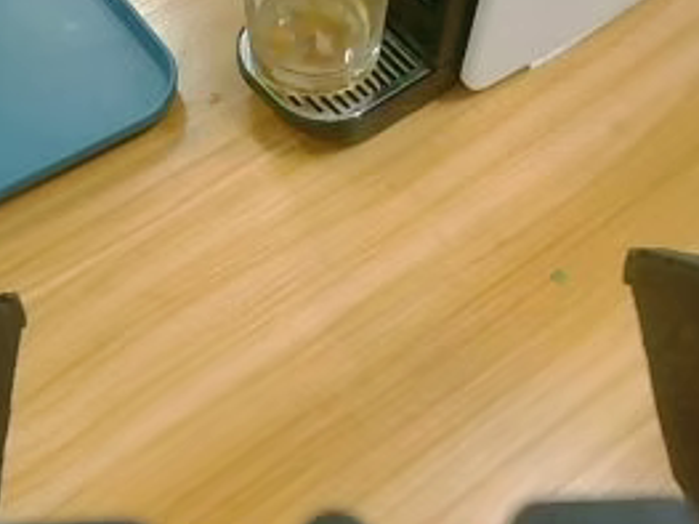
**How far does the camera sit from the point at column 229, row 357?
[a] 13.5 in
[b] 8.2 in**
a

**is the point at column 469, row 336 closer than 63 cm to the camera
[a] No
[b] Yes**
b

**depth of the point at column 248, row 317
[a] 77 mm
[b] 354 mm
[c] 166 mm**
b

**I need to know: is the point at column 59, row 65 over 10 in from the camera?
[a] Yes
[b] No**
a

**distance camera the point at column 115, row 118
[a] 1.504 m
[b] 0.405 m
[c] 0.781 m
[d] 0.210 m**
b

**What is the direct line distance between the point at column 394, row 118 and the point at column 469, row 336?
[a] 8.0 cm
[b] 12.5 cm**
b

